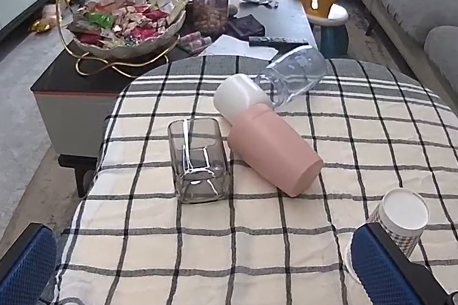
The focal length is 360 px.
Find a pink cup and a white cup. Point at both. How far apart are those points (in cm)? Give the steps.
Pink cup: pixel (261, 135), depth ≈ 41.7 cm
White cup: pixel (400, 211), depth ≈ 28.5 cm
Gap in the image plane ≈ 13.0 cm
Depth gap = 41.7 - 28.5 = 13.2 cm
Straight-line distance = √(gap in the image plane² + depth gap²) = √(13.0² + 13.2²) = 18.5 cm
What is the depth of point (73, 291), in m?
0.31
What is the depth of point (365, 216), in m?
0.39
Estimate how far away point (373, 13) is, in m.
1.75
